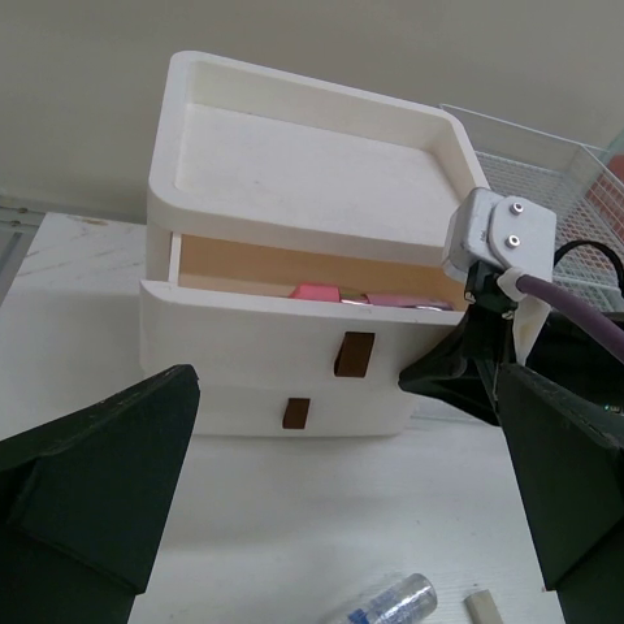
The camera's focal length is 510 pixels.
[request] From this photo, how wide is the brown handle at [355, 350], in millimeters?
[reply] 22 mm.
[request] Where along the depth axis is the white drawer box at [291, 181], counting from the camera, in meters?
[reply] 0.394 m.
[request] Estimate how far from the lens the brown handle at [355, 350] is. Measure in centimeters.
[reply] 32.8 cm.
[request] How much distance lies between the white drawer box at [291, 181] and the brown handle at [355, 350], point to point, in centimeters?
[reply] 15.1 cm.
